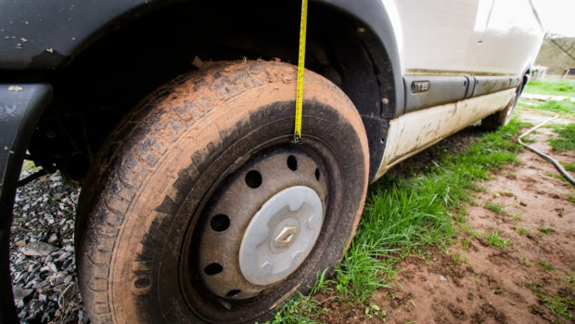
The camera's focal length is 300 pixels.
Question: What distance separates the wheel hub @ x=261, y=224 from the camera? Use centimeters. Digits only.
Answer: 70.2

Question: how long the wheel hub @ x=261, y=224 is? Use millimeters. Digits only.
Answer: 398

